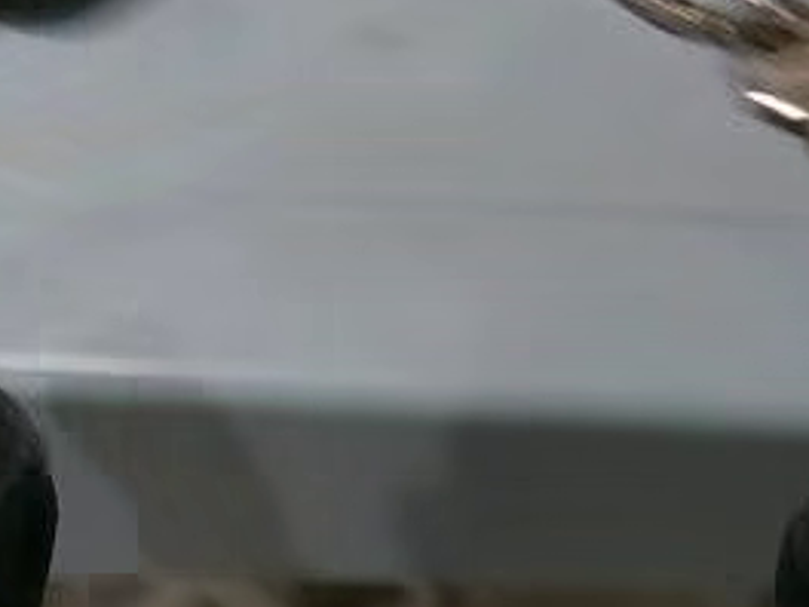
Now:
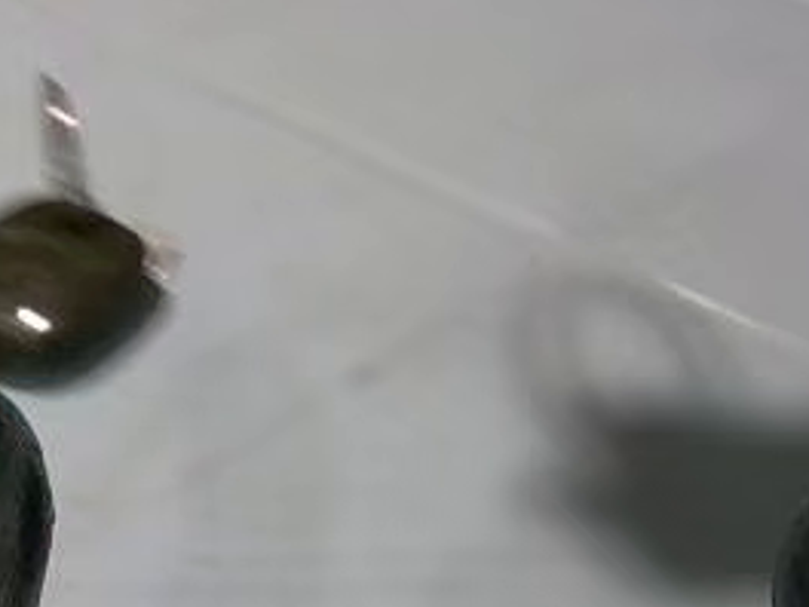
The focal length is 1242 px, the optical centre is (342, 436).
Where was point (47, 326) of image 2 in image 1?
out of view
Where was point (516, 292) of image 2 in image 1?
out of view
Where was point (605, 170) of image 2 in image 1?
out of view
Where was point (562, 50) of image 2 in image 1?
out of view
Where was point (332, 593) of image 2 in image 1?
[349, 231]
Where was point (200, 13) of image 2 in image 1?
out of view
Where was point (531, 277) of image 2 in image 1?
out of view
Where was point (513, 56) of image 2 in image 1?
out of view
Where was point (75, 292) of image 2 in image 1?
out of view
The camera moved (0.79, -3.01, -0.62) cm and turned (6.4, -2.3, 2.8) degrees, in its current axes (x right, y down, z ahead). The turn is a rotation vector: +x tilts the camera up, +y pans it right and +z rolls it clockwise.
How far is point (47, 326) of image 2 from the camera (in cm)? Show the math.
In image 1: out of view, so can't triangulate
Depth ≈ 19.7 cm
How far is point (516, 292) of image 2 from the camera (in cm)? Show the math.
In image 1: out of view, so can't triangulate
Depth ≈ 21.1 cm
